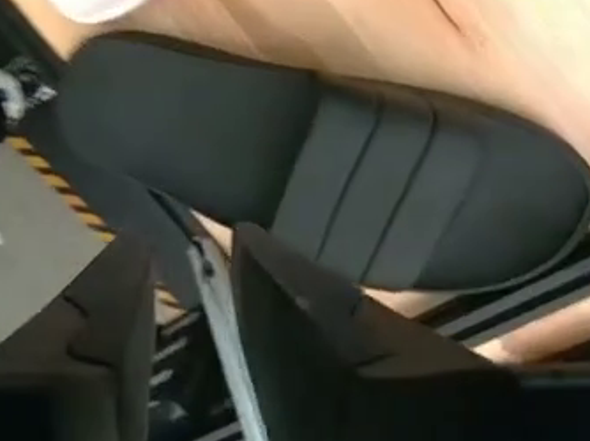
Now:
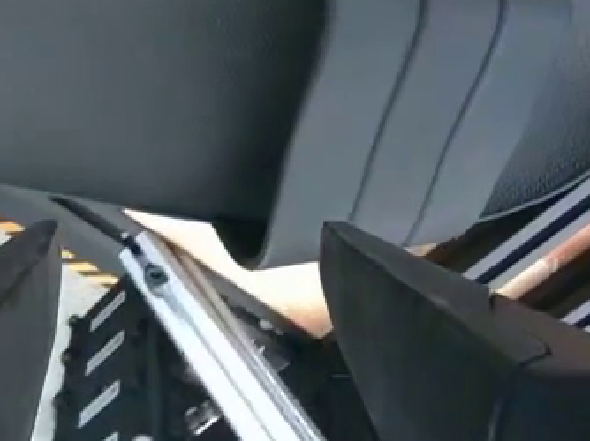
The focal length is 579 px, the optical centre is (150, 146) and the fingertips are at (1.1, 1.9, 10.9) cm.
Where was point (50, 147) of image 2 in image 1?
[162, 159]
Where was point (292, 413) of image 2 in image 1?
[254, 403]
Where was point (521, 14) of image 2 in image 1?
[446, 145]
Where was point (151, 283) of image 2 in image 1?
[204, 274]
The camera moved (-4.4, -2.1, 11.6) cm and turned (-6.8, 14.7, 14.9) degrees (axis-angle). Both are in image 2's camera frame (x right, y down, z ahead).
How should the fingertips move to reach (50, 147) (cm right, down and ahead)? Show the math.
Match in image 1: (162, 159)
Lens distortion: small
Corrected for the turn = (162, 159) rotated by (6.8, -14.7, -14.9) degrees = (6, 106)
Shift in x = 6 - 50 = -44 px
Pixels from centre = 6 - 150 = -144 px
Depth = (focal length · move right - pixels from centre · move ahead) / shift = (579 · (-4.4) - (-144) · 11.6) / (-44) = (-2547.6 - (-1670.4)) / (-44) = -877.2 / (-44) = 19.9 cm
Right of the camera = (x - centre x) · depth / focal length = (50 - 150) · 19.9 / 579 = -3.4 cm
Down from the camera = (y - centre y) · depth / focal length = (147 - 146) · 19.9 / 579 = 0.0 cm
Offset = (right, down, depth) - fingertips = (-3.4, 0.0, 19.9) - (1.1, 1.9, 10.9) = (-4.5, -1.9, 9.0) cm
Would closing now pinch that exact spot? no
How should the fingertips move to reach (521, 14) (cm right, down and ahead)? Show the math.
Match in image 1: (446, 145)
Lens distortion: small
Corrected for the turn = (446, 145) rotated by (6.8, -14.7, -14.9) degrees = (263, 27)
Shift in x = 263 - 521 = -258 px
Pixels from centre = 263 - 150 = 113 px
Depth = (focal length · move right - pixels from centre · move ahead) / shift = (579 · (-4.4) - 113 · 11.6) / (-258) = (-2547.6 - 1310.8) / (-258) = -3858.4 / (-258) = 15.0 cm
Right of the camera = (x - centre x) · depth / focal length = (521 - 150) · 15.0 / 579 = 9.6 cm
Down from the camera = (y - centre y) · depth / focal length = (14 - 146) · 15.0 / 579 = -3.4 cm
Offset = (right, down, depth) - fingertips = (9.6, -3.4, 15.0) - (1.1, 1.9, 10.9) = (8.5, -5.3, 4.1) cm
Would closing now pinch that exact spot? no
